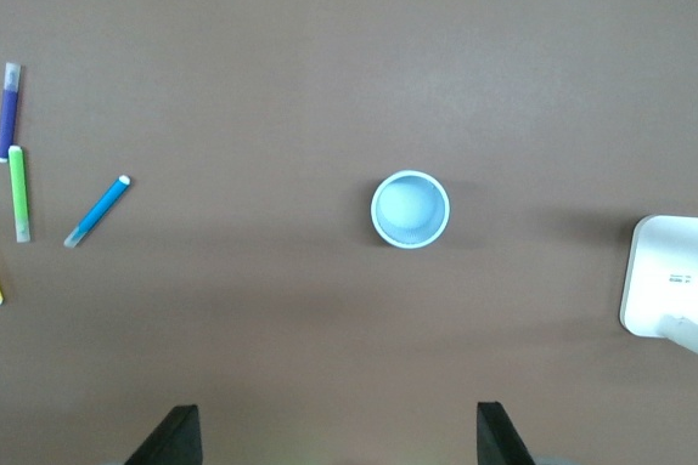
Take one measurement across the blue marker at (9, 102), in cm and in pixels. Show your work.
True span ≈ 13.2 cm
Endpoints: (3, 162), (13, 63)
Span in the image = √((13 − 3)² + (162 − 63)²) = 100 px
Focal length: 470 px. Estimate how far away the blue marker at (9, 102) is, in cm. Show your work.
Depth = focal length × true span ÷ span in the image = 470 × 13.2 ÷ 100 = 62.0 cm
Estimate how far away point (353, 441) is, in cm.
71.0
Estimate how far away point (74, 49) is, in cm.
61.4
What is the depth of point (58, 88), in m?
0.624
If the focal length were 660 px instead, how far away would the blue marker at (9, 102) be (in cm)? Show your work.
Depth = focal length × true span ÷ span in the image = 660 × 13.2 ÷ 100 = 87.1 cm
